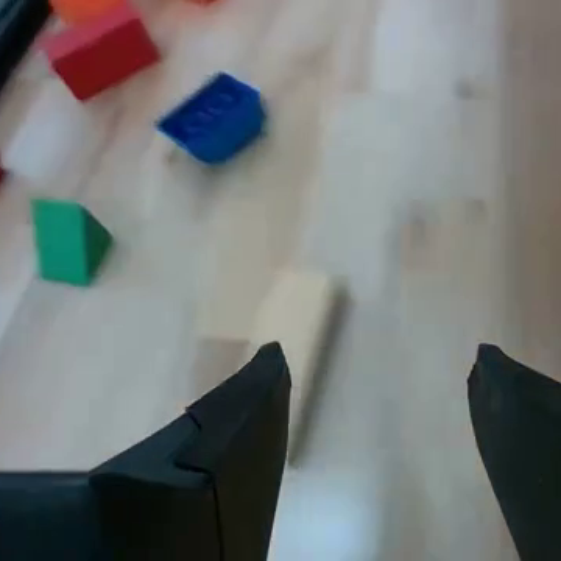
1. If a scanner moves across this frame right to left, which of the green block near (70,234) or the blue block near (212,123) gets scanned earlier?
the blue block
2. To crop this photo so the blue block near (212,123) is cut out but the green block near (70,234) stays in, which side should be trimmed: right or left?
right
